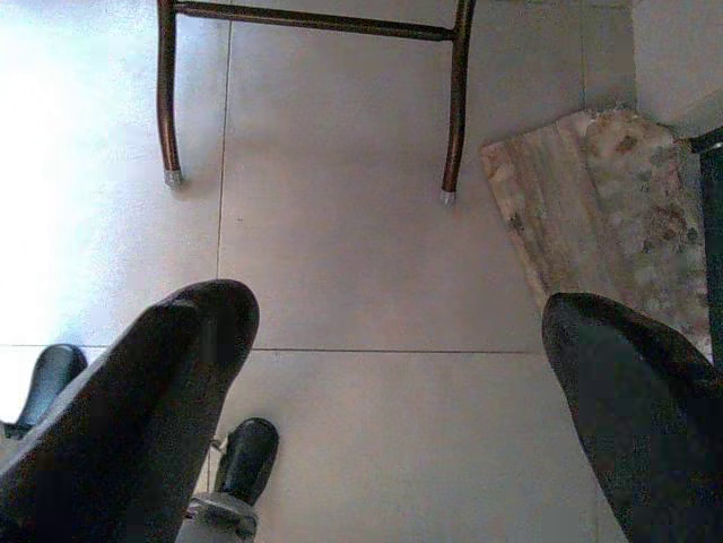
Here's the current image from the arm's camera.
**Find a tiled floor. Give the pixel, then the depth in millimeters.**
(340,260), 647 millimetres

**How far is the spot at (104,304) from me, looking through this camera, in millimeters? A rough figure will do. Digits only.**
610

**From where this photo was taken, how far away is the spot at (412,413), in millimeters? A rough figure will do. Digits only.**
635

